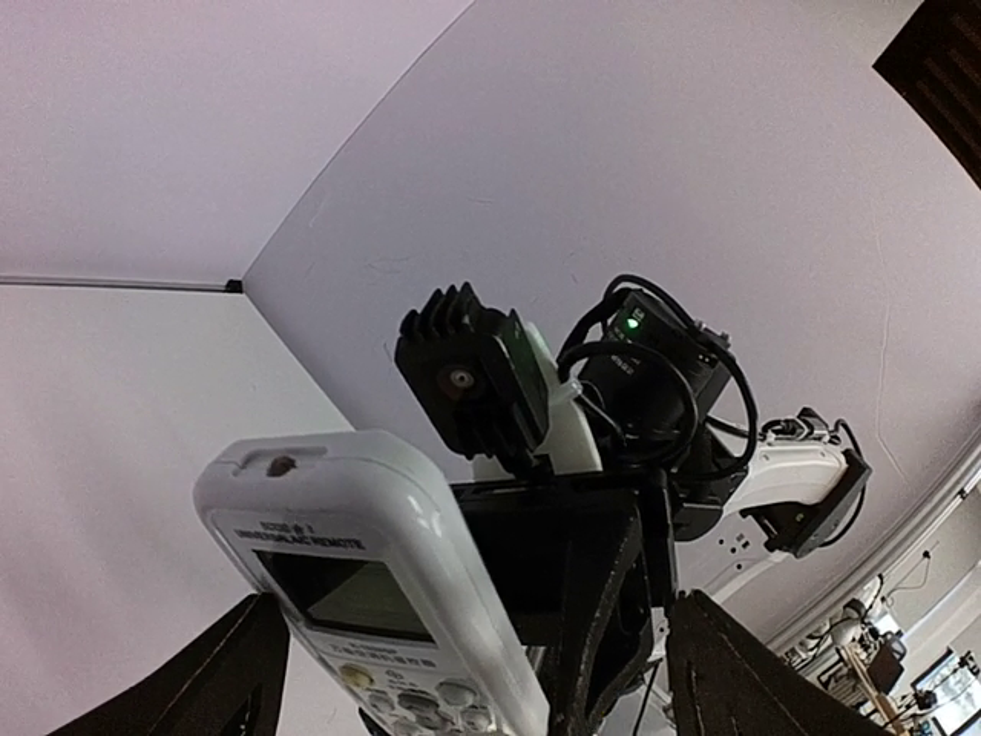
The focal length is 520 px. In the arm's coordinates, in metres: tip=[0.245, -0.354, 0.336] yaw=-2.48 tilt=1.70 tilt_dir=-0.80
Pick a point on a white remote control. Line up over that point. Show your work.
White remote control: pixel (345, 525)
Going straight down, the gripper lands at: (412, 675)
Offset right in the image ~ -0.036 m
Offset up in the image ~ -0.014 m, ignoring height (the point only appears above the landing spot because of the viewpoint)
Image right, in the arm's axes = (cos(yaw), sin(yaw)) = (cos(-2.48), sin(-2.48)) = (-0.789, -0.614)
Image up, in the arm's axes = (-sin(yaw), cos(yaw)) = (0.614, -0.789)
Move = offset right * image right + offset up * image up = -0.036 * (-0.789, -0.614) + (-0.014) * (0.614, -0.789) = (0.020, 0.033) m
Goal = tip + move = (0.245, -0.354) + (0.020, 0.033) = (0.265, -0.321) m
Distance to move = sqrt(0.020**2 + 0.033**2) = 0.039 m
Lined up before the move (within 0.02 m)? 0.039 >= 0.02, so no
